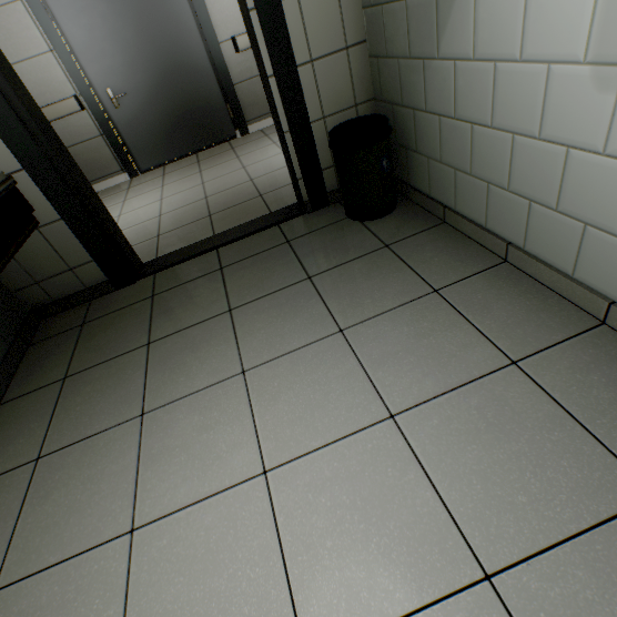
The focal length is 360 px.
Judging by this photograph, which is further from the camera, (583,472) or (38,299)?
(38,299)

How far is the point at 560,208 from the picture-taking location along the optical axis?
1.37m

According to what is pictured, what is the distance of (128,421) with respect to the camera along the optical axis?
5.35 feet

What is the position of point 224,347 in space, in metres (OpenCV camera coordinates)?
(-0.44, 0.20, 1.83)

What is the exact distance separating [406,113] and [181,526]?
2313 mm

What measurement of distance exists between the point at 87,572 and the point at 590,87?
2.23 m

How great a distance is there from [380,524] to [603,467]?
2.14 ft

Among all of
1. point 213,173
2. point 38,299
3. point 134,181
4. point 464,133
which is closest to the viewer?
point 464,133

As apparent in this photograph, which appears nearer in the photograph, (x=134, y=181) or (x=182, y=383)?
(x=182, y=383)

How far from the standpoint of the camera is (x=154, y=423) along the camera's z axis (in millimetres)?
1581

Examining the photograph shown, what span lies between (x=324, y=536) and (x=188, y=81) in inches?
209

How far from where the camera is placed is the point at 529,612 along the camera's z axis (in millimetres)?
886

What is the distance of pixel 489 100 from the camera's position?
1.46 metres

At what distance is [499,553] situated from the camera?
98cm

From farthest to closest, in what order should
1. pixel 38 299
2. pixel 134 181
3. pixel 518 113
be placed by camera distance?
pixel 134 181 → pixel 38 299 → pixel 518 113

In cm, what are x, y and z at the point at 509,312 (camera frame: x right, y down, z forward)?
(85, 1, 154)

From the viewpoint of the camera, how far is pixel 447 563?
0.99m

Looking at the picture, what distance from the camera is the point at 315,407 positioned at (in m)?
1.43

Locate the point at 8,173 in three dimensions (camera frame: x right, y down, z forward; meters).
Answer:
(-1.76, -0.79, 1.99)

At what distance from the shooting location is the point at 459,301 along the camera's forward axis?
5.43 feet

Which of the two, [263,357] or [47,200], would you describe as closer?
[263,357]

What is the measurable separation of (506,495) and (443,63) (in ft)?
5.78

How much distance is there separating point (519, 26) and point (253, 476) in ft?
5.98
